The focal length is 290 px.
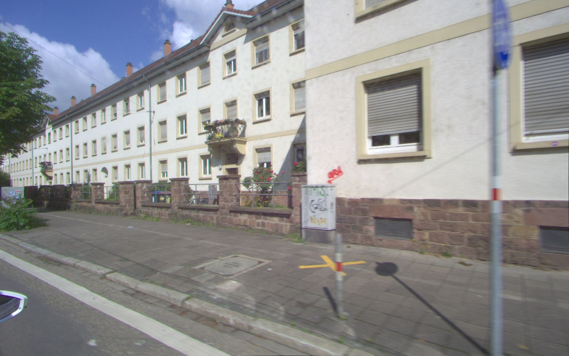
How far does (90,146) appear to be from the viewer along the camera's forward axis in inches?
1301

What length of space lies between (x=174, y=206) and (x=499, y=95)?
1018cm

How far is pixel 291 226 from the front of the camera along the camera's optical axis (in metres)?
7.48

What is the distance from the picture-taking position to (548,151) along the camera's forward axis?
177 inches

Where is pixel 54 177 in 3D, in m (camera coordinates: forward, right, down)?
(41.90, -33.12, -0.79)

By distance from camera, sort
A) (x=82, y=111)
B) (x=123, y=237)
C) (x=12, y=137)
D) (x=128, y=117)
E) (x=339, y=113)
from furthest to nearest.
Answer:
(x=82, y=111) → (x=128, y=117) → (x=12, y=137) → (x=123, y=237) → (x=339, y=113)

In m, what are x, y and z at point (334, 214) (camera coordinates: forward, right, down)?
(6.60, 1.13, 0.68)

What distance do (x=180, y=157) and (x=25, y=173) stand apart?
2014 inches

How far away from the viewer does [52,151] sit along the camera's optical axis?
4243 cm

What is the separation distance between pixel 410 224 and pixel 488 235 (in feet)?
4.26

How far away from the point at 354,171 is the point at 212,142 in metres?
12.8

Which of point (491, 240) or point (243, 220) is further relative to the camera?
point (243, 220)

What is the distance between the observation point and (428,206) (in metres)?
5.51

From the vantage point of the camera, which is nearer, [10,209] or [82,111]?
[10,209]

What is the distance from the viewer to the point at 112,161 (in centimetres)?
2925

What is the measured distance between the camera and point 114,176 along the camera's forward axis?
1147 inches

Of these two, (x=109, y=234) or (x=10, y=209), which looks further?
(x=10, y=209)

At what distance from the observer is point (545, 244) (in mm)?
4498

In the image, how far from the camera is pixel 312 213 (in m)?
6.72

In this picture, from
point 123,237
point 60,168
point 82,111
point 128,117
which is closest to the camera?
point 123,237

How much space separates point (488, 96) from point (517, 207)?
184 centimetres

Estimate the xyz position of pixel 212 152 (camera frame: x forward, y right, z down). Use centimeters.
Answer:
(1825, -451, -183)

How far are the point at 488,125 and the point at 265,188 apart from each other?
7878mm
